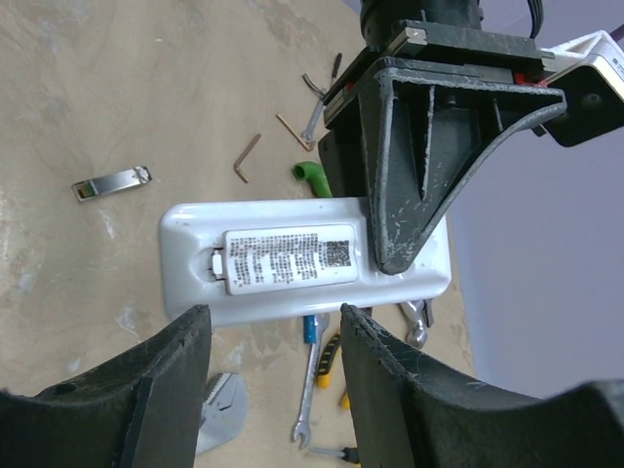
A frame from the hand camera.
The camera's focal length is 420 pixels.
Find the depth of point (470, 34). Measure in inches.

7.4 inches

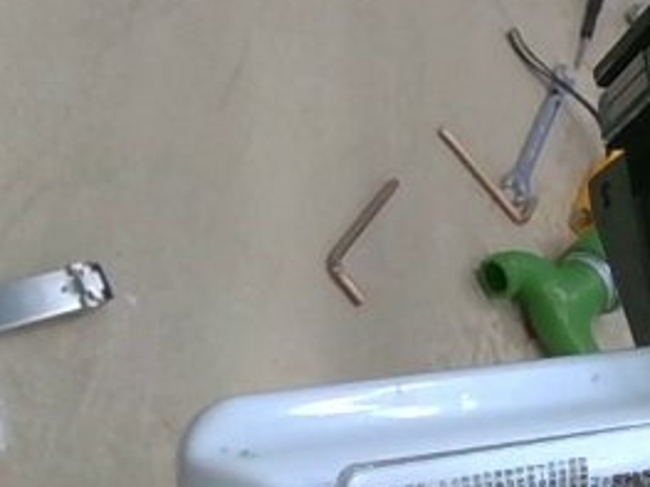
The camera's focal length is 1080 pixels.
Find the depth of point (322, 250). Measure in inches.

16.4 inches

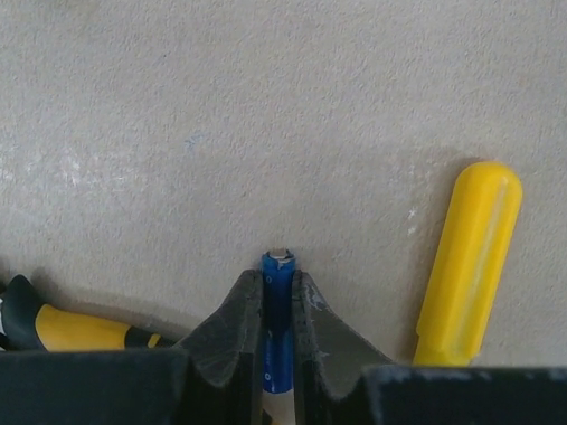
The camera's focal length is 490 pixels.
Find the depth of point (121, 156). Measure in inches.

5.8 inches

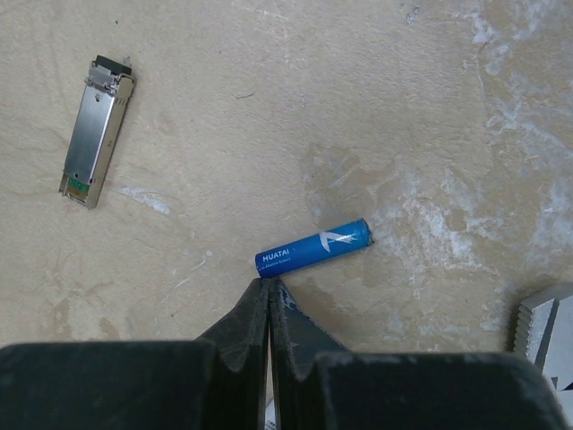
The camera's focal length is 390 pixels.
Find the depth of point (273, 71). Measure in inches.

5.6 inches

